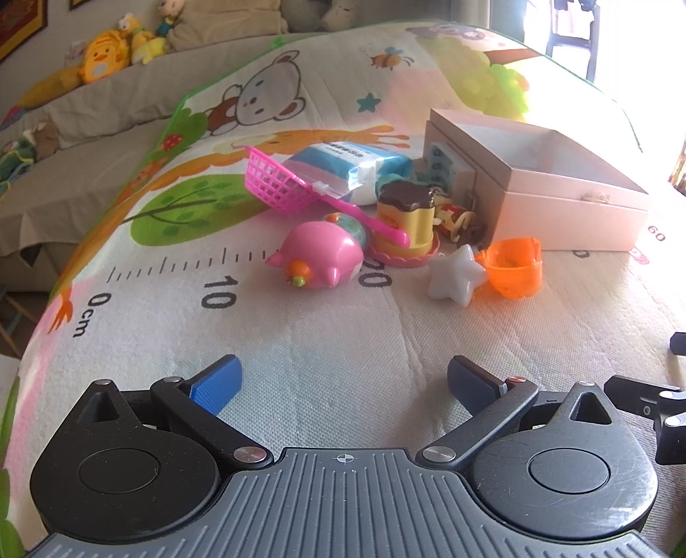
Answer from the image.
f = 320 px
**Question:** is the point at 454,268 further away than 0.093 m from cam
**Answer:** yep

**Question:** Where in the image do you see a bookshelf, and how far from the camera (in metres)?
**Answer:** no bookshelf visible

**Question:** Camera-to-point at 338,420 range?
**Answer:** approximately 0.138 m

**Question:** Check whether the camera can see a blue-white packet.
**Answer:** yep

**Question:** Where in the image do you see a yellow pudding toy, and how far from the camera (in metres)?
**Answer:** 405,216, 0.200 m

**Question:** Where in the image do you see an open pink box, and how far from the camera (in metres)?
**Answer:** 570,214, 0.214 m

